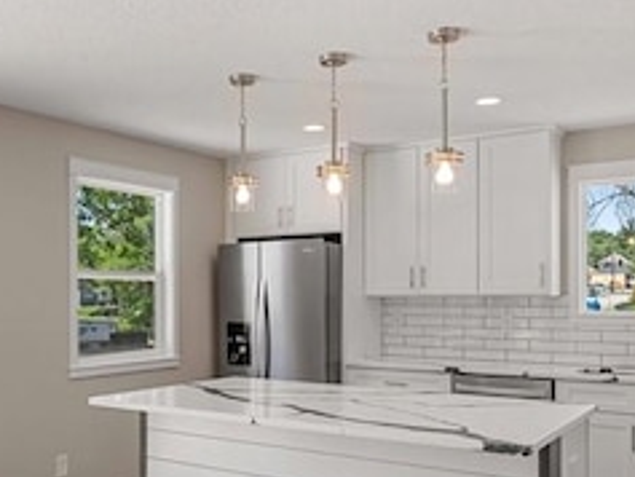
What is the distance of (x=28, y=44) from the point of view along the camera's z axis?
323 centimetres

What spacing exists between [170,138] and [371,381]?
2.04 metres

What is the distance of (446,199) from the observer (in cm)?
531

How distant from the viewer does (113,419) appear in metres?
4.83

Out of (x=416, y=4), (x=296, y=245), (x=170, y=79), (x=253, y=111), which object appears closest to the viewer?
(x=416, y=4)

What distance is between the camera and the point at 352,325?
546cm

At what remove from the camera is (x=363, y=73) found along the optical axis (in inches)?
150

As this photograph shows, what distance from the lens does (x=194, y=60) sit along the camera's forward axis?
352 cm

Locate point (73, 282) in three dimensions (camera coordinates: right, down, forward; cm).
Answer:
(-144, 26, 464)

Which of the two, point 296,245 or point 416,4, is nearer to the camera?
point 416,4

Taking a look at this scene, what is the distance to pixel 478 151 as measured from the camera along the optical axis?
205 inches

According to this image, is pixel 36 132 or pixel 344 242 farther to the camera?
pixel 344 242

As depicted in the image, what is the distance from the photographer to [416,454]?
3041mm

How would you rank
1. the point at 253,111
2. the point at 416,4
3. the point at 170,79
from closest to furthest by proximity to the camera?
the point at 416,4
the point at 170,79
the point at 253,111

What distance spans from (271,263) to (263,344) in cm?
54

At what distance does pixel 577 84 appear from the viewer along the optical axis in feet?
13.3

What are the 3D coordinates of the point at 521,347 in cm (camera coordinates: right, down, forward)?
(128, 71, 531)

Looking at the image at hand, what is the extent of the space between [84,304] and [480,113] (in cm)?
257

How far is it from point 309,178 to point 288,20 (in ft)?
8.58

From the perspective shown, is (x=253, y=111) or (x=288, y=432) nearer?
(x=288, y=432)

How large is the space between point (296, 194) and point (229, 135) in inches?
30.7

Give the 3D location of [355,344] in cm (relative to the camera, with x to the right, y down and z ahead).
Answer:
(23, 72, 547)

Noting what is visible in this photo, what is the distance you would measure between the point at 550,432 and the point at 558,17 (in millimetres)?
1502
